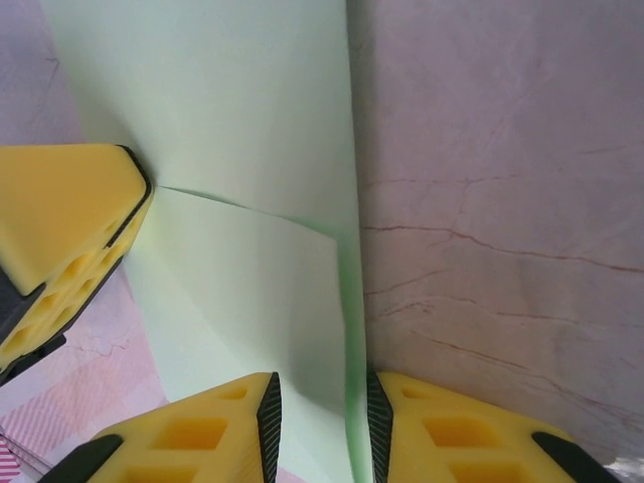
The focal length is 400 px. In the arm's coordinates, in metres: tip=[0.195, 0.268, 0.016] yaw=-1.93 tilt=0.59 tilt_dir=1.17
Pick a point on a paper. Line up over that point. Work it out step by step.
Paper: pixel (226, 93)
Going straight down, the gripper lands at: (336, 376)
Offset right in the image: about -0.028 m
Offset up in the image: about 0.065 m
Image right, in the arm's axes = (cos(yaw), sin(yaw)) = (cos(-1.93), sin(-1.93)) = (-0.352, -0.936)
Image up, in the arm's axes = (-sin(yaw), cos(yaw)) = (0.936, -0.352)
Move = offset right * image right + offset up * image up = -0.028 * (-0.352, -0.936) + 0.065 * (0.936, -0.352) = (0.071, 0.003) m
New position = tip + move = (0.195, 0.268) + (0.071, 0.003) = (0.266, 0.271) m
Distance to move = sqrt(0.071^2 + 0.003^2) = 0.071 m
Lined up to begin with (within 0.02 m)? 0.071 >= 0.02, so no
